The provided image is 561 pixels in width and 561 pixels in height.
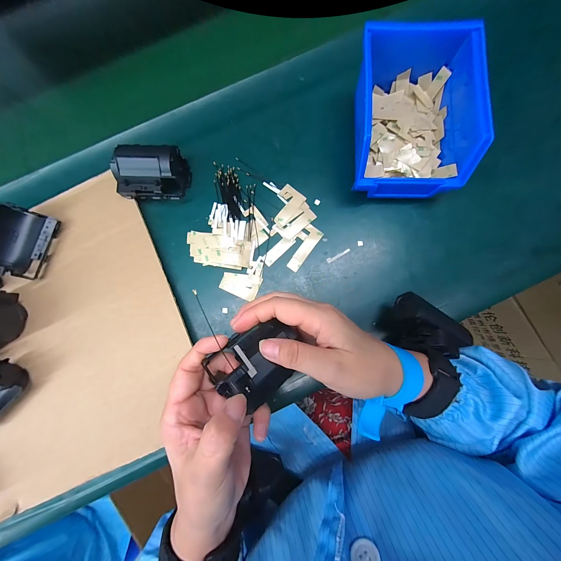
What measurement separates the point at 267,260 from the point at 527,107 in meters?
0.355

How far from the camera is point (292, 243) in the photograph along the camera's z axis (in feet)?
0.896

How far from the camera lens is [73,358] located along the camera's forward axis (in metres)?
0.260

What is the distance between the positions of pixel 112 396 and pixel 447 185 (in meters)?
0.409

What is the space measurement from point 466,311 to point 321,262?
0.509ft

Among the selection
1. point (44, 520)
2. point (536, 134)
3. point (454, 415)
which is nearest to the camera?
point (454, 415)

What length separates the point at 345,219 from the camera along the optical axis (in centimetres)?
27.4

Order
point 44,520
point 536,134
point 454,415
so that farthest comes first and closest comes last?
point 536,134
point 44,520
point 454,415

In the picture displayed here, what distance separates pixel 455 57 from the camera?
0.243 meters

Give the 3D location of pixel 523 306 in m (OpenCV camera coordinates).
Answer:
(0.442, 0.047, 0.439)

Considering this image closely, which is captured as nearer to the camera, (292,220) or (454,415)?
(454,415)

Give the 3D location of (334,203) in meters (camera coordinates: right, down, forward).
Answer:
(0.062, -0.088, 0.276)

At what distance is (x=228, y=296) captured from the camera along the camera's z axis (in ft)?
0.878

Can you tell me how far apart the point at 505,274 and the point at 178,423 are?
1.106 feet

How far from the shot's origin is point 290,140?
28.7cm

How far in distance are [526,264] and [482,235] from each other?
0.050 m

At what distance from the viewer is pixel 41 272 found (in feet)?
0.892

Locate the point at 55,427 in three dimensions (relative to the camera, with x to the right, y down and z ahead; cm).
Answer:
(-23.8, 15.6, 25.6)

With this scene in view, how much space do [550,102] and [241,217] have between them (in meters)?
0.383

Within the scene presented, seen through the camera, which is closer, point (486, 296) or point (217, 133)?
point (486, 296)

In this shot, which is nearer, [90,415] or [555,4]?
[90,415]

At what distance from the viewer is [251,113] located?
0.294 metres

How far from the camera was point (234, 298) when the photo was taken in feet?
0.877
